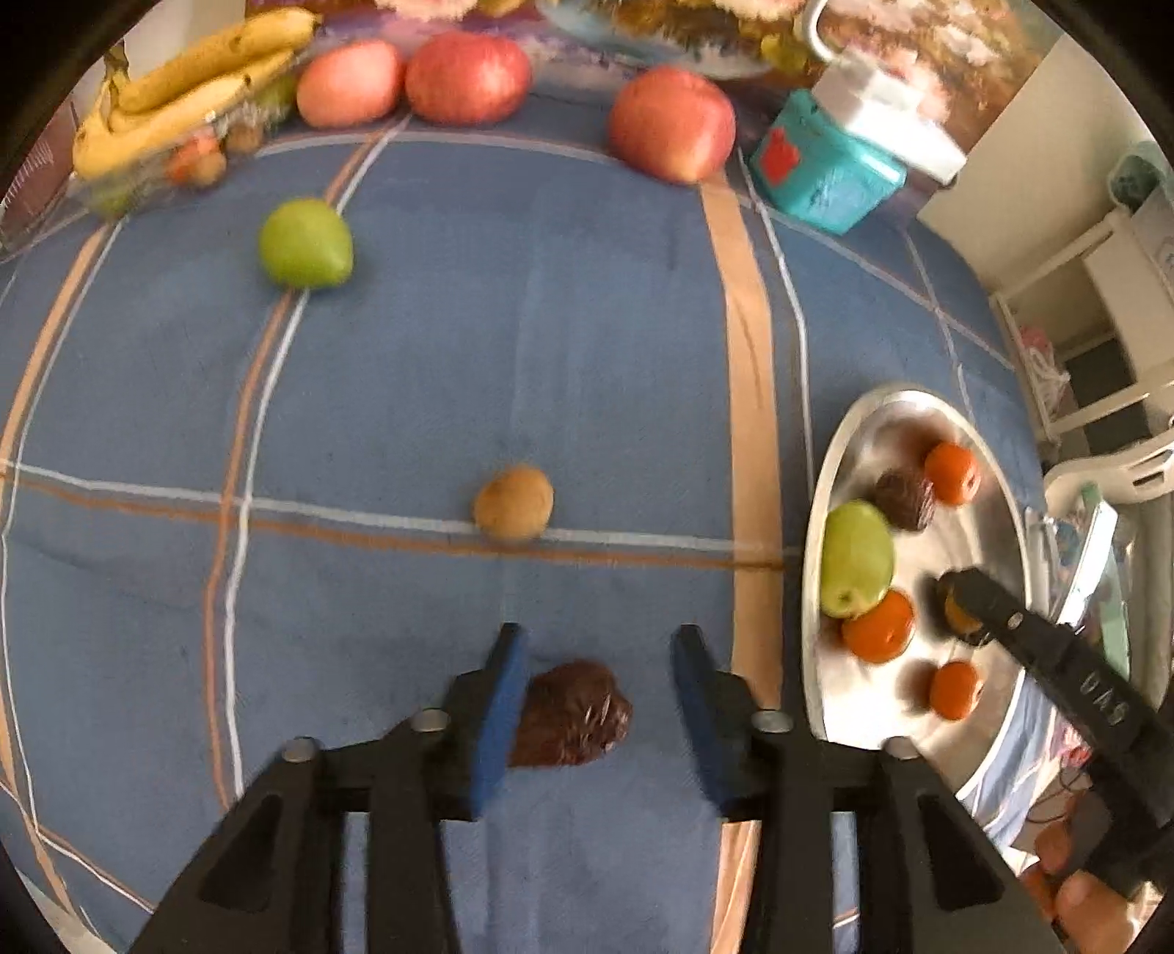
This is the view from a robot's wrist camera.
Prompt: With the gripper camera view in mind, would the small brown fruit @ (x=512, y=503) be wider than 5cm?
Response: No

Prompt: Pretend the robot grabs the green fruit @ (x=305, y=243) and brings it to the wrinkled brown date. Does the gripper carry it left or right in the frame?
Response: right

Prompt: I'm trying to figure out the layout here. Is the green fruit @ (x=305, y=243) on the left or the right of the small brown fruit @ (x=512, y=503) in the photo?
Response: left

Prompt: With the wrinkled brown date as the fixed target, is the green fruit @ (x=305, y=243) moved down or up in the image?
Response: down

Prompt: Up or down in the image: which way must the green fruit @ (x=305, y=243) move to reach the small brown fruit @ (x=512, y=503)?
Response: down

